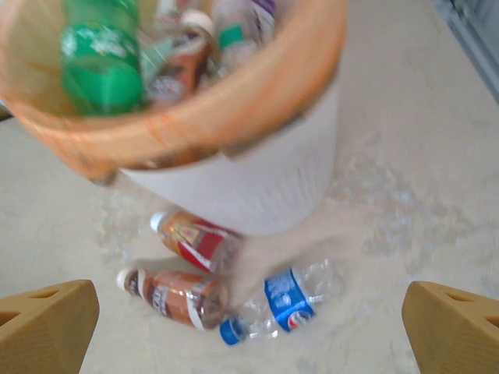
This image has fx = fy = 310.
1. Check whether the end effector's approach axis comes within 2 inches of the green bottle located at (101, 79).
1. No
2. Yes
1
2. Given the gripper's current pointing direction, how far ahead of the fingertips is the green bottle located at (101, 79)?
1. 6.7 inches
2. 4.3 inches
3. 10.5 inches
1
